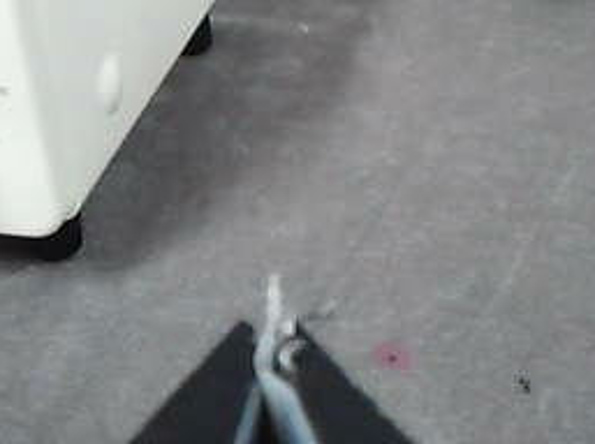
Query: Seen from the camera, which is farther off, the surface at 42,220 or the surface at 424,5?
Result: surface at 424,5
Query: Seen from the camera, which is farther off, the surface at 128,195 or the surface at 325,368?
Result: surface at 128,195
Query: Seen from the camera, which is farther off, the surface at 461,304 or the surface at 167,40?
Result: surface at 167,40
